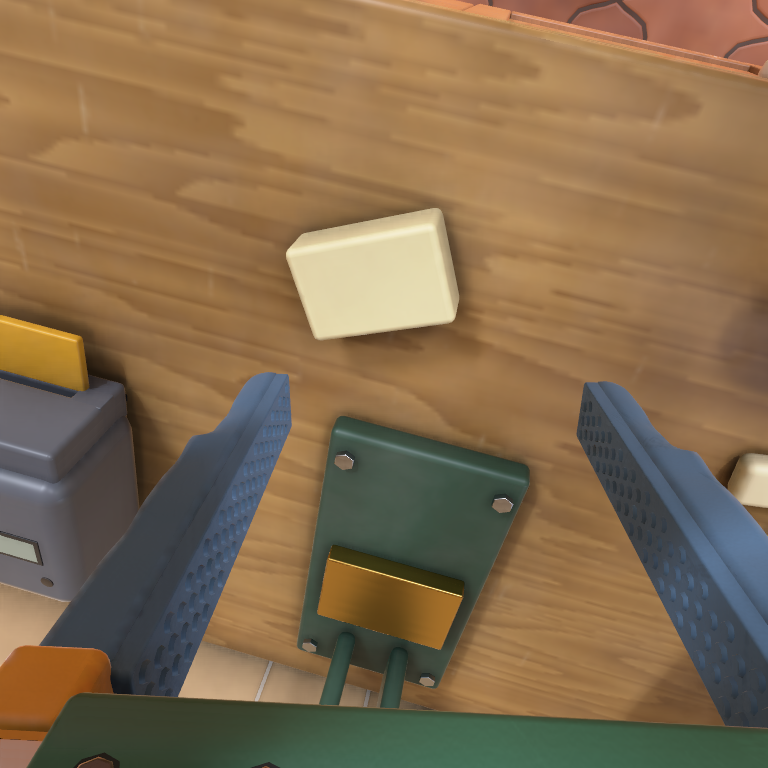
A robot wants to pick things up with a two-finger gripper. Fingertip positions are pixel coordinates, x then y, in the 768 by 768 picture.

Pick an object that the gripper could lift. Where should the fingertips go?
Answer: [[340, 197], [408, 334]]

